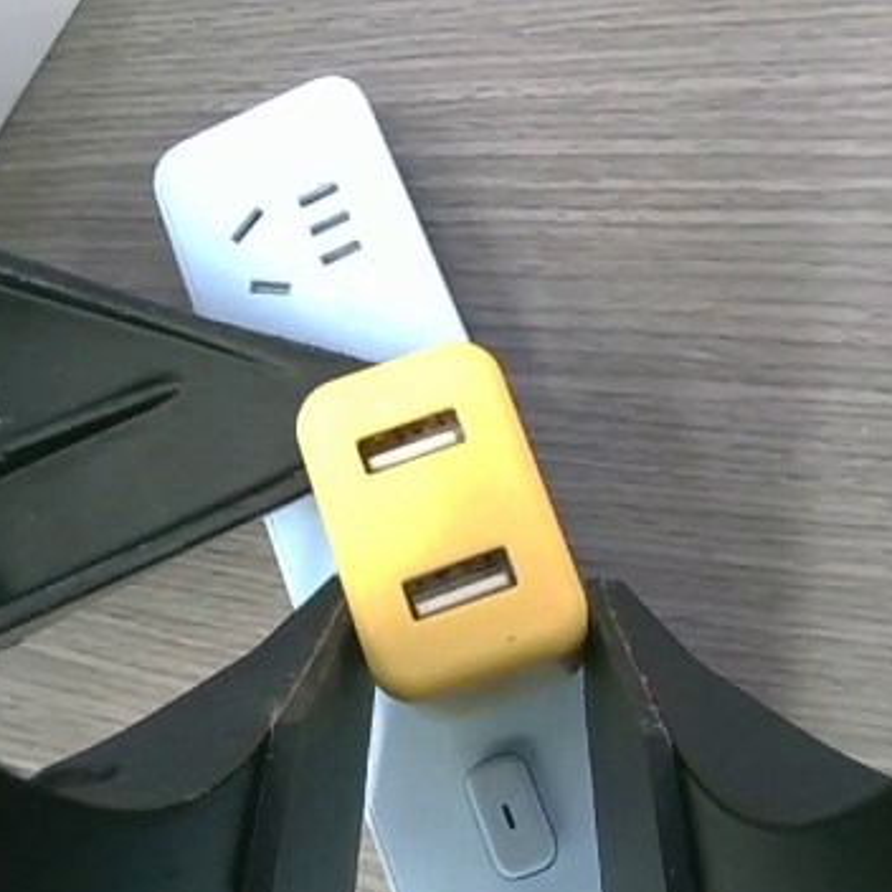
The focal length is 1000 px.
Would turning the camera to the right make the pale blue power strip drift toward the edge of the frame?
Yes
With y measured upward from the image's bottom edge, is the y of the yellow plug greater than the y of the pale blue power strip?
No
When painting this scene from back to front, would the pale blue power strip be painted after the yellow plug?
No
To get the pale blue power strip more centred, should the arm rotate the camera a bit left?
Yes
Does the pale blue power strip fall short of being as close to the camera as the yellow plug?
Yes
